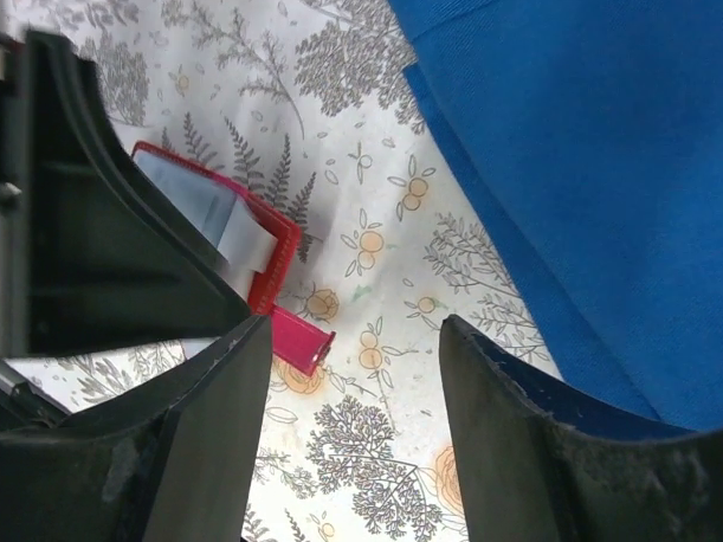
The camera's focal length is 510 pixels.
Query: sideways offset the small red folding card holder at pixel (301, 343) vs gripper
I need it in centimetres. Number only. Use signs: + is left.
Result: 2.5
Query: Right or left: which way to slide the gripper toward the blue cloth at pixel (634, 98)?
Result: right
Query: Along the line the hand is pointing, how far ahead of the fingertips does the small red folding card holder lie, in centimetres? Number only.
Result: 4.3
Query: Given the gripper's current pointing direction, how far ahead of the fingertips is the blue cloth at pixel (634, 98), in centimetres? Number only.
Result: 8.7
